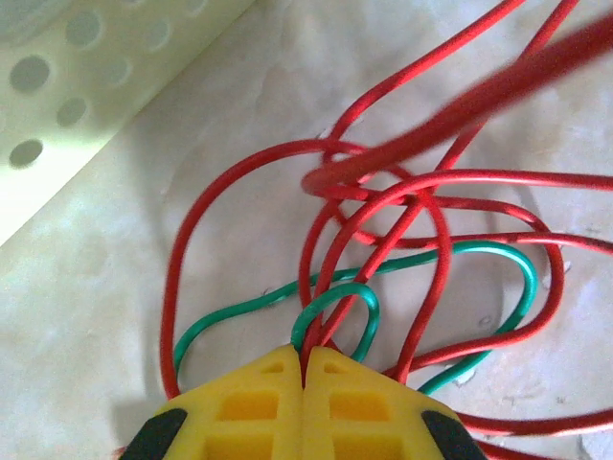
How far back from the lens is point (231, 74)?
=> approx. 4.7 inches
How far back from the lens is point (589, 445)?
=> approx. 3.9 inches
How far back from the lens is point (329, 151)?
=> approx. 4.5 inches
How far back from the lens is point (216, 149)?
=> approx. 4.5 inches
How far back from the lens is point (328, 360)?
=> approx. 3.3 inches
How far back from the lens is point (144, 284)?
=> approx. 4.2 inches
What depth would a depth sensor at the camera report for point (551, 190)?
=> approx. 4.5 inches
